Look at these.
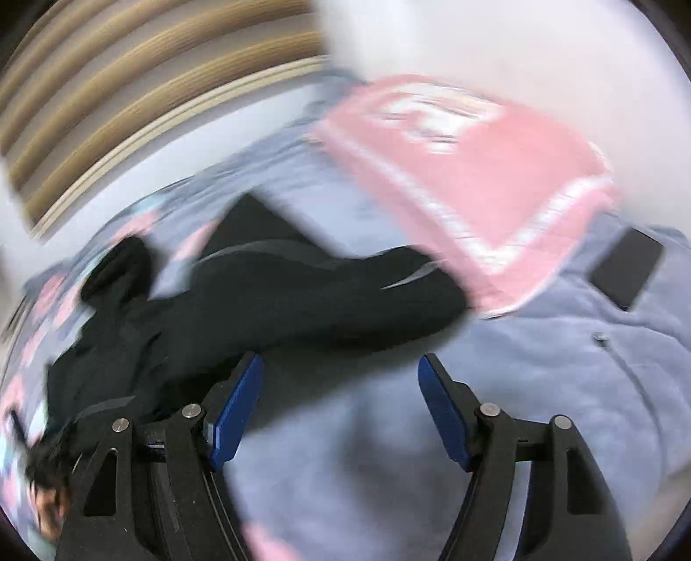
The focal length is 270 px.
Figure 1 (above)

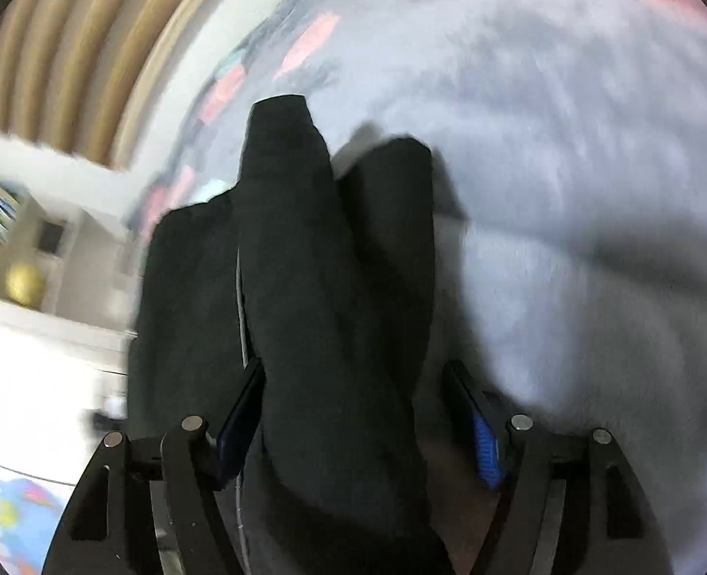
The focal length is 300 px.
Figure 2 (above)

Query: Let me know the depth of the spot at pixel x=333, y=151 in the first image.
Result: 0.604 metres
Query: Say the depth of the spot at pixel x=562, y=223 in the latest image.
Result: 0.096 metres
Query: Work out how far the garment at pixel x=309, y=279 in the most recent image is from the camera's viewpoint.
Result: 0.103 metres
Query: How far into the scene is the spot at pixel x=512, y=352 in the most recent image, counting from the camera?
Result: 0.099 metres
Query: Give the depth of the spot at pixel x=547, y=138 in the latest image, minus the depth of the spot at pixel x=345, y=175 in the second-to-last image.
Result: -0.466 metres
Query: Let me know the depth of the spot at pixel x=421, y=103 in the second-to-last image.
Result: 0.441 metres
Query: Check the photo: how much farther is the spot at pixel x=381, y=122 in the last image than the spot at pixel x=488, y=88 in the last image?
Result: 0.062 metres
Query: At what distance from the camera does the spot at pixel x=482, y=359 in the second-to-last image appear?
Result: 0.235 metres
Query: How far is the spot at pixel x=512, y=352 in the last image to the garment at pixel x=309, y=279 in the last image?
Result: 0.079 metres
